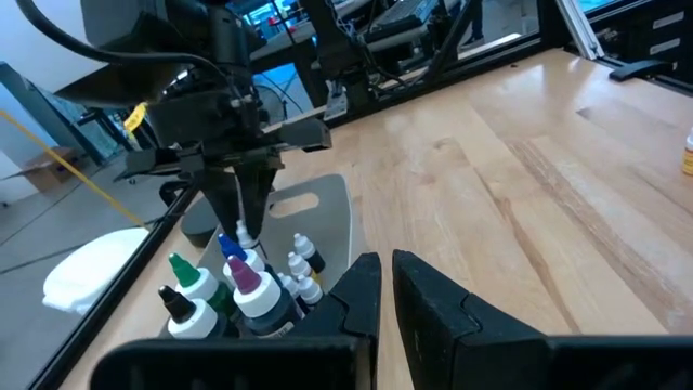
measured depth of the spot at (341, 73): 67.8 centimeters
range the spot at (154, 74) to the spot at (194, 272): 27.8 centimeters
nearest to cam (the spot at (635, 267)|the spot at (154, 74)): the spot at (635, 267)
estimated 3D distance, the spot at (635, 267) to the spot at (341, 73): 56.4 centimeters
